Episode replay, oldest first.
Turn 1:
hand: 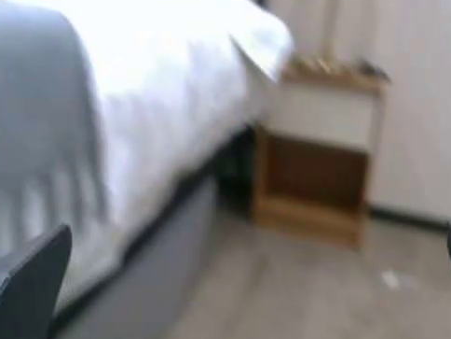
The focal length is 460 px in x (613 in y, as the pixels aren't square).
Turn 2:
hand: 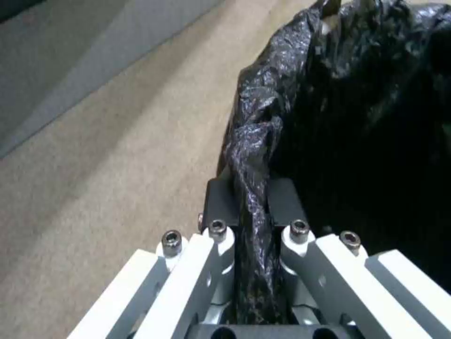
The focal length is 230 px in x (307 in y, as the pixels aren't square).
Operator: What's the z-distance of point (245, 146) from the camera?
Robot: 0.11m
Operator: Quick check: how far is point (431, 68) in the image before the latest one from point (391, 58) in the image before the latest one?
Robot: 0.15m
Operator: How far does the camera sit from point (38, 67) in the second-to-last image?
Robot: 0.53m
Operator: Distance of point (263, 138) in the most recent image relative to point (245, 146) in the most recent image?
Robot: 0.01m
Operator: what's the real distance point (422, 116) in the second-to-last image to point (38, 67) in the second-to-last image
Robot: 1.60m
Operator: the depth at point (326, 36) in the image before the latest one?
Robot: 1.69m
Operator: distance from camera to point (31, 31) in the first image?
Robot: 0.54m
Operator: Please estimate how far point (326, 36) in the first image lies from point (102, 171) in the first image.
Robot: 1.24m
